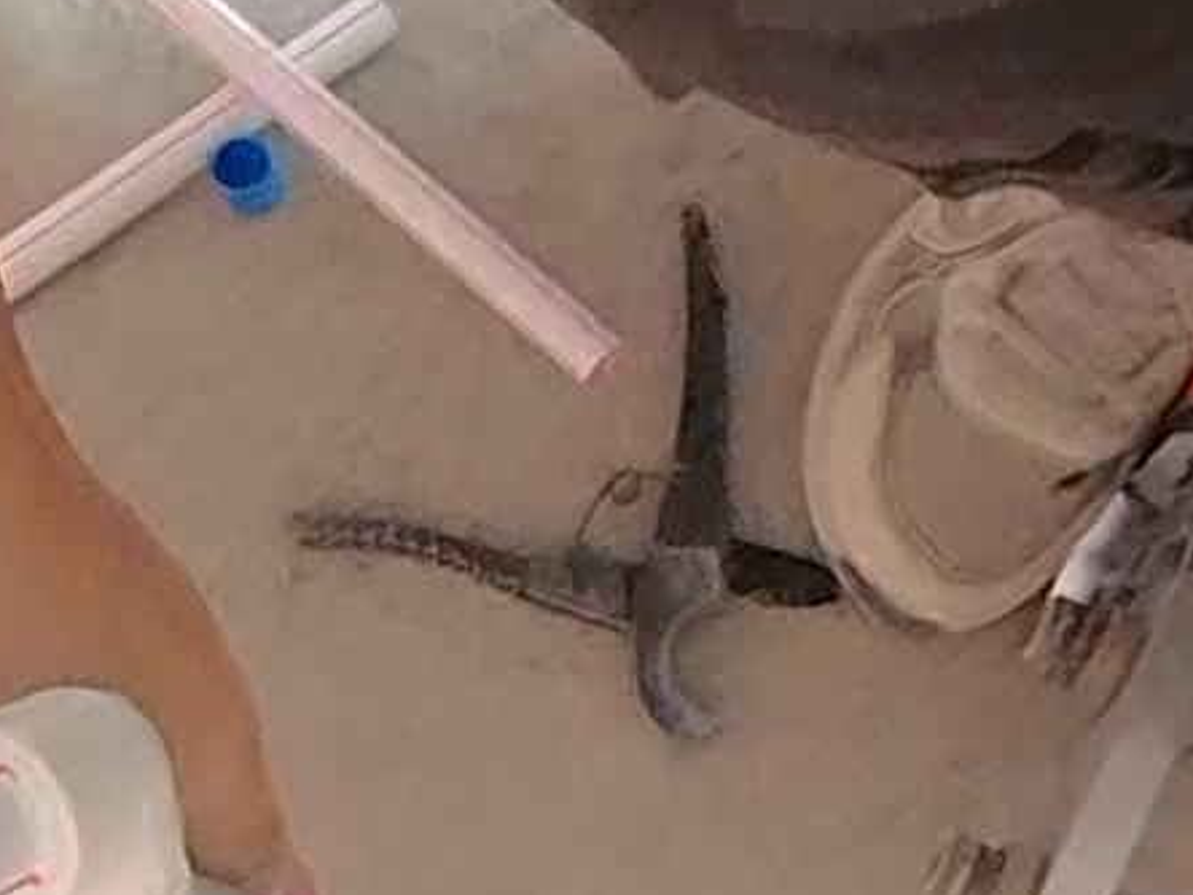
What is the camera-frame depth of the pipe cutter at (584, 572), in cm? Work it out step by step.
Edge pixels: (296, 546), (710, 222)
Physical size across the view ≈ 18.7 cm
Apparent size = √((710 - 296)² + (546 - 222)²) = 526 px
Focal length ≈ 1580 px
Depth = focal length · physical size / apparent size = 1580 · 18.7 / 526 = 56.2 cm
